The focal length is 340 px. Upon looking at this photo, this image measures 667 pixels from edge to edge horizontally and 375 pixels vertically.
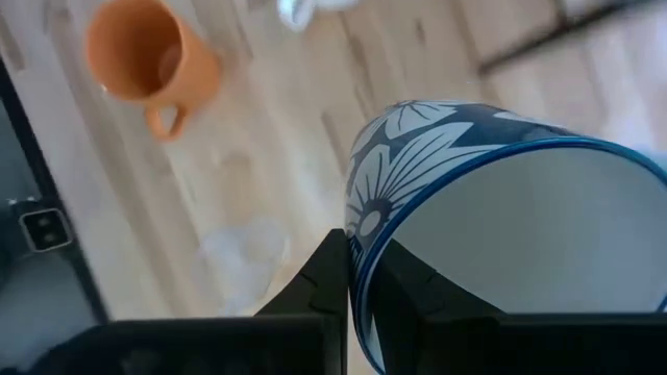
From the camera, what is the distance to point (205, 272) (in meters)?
0.383

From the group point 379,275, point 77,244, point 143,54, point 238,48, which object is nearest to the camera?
point 379,275

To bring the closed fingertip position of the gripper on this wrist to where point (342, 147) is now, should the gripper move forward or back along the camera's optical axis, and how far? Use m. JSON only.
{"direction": "forward", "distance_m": 0.253}

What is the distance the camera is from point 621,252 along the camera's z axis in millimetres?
106

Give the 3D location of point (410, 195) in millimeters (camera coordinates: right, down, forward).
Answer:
(19, 3, 80)

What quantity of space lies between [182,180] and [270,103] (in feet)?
0.431

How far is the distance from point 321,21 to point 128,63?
19.1 centimetres

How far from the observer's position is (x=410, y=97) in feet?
1.157

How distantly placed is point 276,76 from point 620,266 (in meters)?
0.329

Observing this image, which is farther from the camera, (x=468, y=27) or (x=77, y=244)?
(x=77, y=244)

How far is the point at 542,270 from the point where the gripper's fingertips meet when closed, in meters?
0.063

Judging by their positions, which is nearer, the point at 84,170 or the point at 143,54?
the point at 143,54

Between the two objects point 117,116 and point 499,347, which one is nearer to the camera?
point 499,347

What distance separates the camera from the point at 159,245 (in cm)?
38.6

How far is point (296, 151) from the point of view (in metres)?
0.366

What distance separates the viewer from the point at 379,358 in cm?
9.0

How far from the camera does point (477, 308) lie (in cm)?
6.1

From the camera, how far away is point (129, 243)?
0.388m

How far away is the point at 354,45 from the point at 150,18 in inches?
7.54

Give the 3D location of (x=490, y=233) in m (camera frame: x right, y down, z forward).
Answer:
(0.055, 0.017, 0.116)

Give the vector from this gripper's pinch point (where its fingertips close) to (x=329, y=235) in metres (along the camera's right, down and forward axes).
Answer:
(-0.011, -0.003, -0.010)

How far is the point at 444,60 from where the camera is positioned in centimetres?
34.7

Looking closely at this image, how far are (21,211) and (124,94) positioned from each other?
0.218 metres

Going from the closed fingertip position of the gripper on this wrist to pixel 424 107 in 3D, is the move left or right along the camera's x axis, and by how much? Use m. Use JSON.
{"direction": "right", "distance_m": 0.022}

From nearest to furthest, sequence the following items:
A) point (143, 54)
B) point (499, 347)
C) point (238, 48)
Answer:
1. point (499, 347)
2. point (143, 54)
3. point (238, 48)

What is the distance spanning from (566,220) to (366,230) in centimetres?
7.1

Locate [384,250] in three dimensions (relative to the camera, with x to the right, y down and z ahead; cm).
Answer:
(1.3, 1.7, 8.6)
